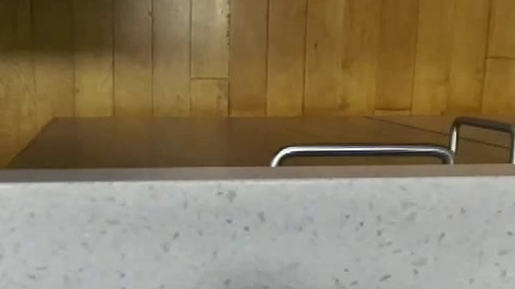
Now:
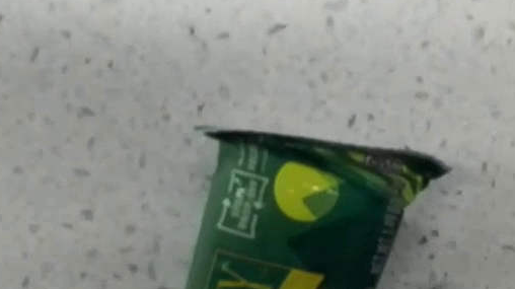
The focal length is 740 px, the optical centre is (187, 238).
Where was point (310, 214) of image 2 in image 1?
out of view
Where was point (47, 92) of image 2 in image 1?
out of view
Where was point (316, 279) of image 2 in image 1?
out of view
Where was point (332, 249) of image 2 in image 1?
out of view
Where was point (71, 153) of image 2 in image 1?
out of view
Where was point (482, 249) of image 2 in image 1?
out of view
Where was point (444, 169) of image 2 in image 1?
out of view
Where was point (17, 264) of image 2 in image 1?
out of view
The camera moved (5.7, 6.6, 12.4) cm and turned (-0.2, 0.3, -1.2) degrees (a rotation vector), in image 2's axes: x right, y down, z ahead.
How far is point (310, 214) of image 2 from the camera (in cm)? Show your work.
Same point in image 1: out of view, so can't triangulate
Depth ≈ 16.2 cm
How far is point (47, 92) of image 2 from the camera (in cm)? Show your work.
Same point in image 1: out of view, so can't triangulate
Depth ≈ 17.1 cm
